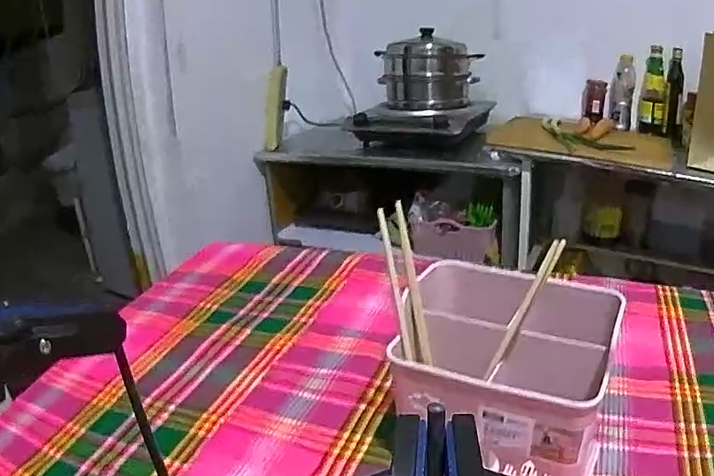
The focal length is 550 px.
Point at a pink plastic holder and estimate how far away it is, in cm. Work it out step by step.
Position in the image: (538, 410)
Edges: (392, 371), (600, 408)
Size in pixels = √((600 − 392)² + (408 − 371)²) = 211 px
Physical size ≈ 13.6 cm
Depth = focal length × physical size / size in pixels = 550 × 13.6 / 211 = 35.5 cm
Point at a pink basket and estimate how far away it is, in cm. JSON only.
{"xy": [435, 238], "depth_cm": 137.6}
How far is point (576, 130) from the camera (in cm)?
127.4
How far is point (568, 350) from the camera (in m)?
0.35
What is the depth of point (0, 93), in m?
2.18
